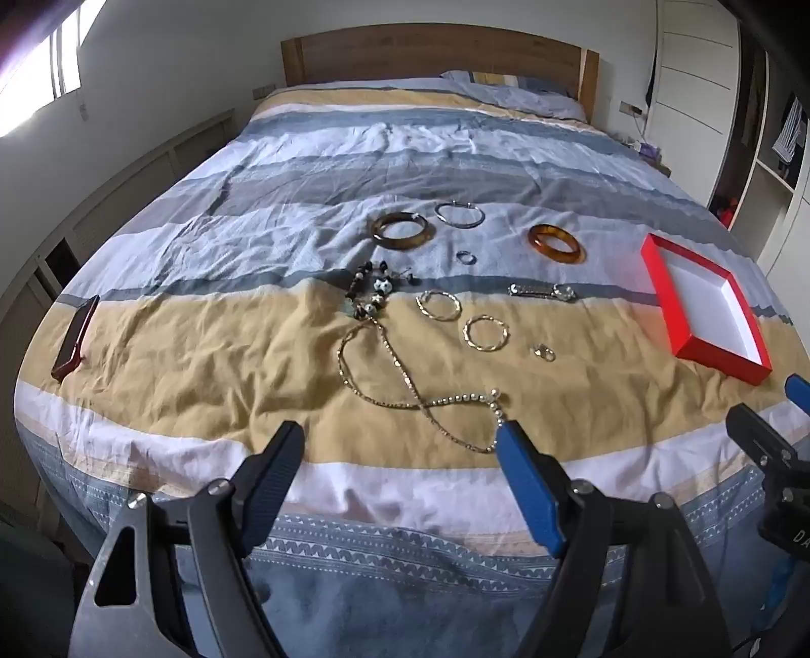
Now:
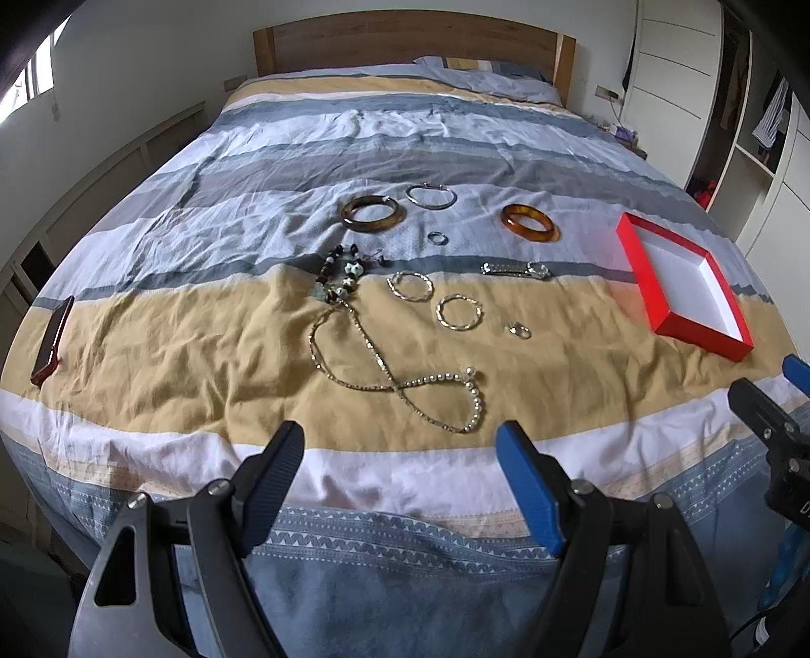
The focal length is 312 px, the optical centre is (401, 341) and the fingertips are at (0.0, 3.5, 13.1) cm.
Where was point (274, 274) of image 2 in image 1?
[303, 287]
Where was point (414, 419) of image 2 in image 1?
[438, 437]
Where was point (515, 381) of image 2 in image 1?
[538, 404]
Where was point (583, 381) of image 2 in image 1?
[604, 405]
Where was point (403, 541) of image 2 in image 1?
[421, 557]
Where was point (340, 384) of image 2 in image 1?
[367, 400]
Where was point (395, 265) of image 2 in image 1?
[423, 283]
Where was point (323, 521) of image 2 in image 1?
[344, 534]
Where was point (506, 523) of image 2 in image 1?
[522, 542]
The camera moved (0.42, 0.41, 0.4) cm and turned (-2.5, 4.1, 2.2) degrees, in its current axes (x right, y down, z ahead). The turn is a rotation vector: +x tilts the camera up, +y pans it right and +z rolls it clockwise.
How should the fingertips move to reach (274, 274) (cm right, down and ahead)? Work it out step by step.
Match in image 1: (303, 287)
Lens distortion: small
With the camera's turn undone = (303, 287) rotated by (2.5, -4.1, -2.2) degrees = (275, 276)
Parallax in y = 276 - 274 = 2 px, too small to triangulate
Depth by eye ~ 27.7 cm
Right of the camera ~ -12.2 cm
Down from the camera ~ -6.4 cm
From the fingertips = (right, down, depth) - fingertips = (-12.2, -6.4, 27.7) - (0.0, 3.5, 13.1) = (-12.2, -9.9, 14.6) cm
Between the fingers? no
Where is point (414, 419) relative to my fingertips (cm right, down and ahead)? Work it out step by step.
Match in image 1: (438, 437)
Lens distortion: small
With the camera's turn undone = (438, 437) rotated by (2.5, -4.1, -2.2) degrees = (419, 421)
Parallax in x = 419 - 414 = 5 px, too small to triangulate
Depth by eye ~ 20.6 cm
Right of the camera ~ 0.9 cm
Down from the camera ~ 5.3 cm
From the fingertips = (right, down, depth) - fingertips = (0.9, 5.3, 20.6) - (0.0, 3.5, 13.1) = (0.9, 1.8, 7.5) cm
Between the fingers? no
